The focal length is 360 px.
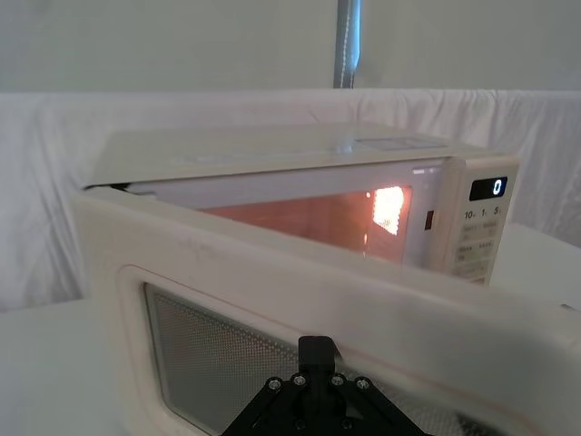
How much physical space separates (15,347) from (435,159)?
566 mm

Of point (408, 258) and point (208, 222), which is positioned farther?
point (408, 258)

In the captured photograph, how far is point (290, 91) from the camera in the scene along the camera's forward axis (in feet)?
2.13

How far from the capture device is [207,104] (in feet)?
1.95

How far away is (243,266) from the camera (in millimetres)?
182

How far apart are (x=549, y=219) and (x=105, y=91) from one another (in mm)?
1197

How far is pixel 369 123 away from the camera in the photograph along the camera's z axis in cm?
63.1

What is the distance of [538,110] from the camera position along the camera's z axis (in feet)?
2.83

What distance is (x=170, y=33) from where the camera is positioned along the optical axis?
0.76 metres

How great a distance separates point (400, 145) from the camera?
42.4 centimetres

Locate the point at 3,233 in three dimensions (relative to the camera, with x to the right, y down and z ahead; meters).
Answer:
(-0.452, 0.024, 0.555)

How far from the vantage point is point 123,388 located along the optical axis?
294 mm

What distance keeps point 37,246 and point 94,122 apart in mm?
225

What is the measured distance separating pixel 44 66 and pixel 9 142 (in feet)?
0.87

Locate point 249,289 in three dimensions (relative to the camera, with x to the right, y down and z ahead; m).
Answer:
(-0.022, 0.036, 0.184)

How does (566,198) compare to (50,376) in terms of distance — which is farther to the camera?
(566,198)

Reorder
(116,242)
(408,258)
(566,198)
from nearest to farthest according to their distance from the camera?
(116,242) → (408,258) → (566,198)
